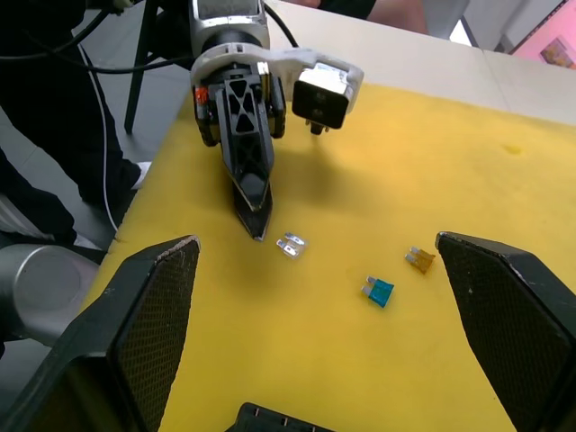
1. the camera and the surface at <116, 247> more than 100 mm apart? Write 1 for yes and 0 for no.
1
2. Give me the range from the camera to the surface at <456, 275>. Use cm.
9.4 cm
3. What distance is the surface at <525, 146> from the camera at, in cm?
38.8 cm
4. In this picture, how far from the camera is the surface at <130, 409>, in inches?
2.4 in
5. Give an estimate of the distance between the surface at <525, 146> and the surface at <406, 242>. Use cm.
22.9 cm
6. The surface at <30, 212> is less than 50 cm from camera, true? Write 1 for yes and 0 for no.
0
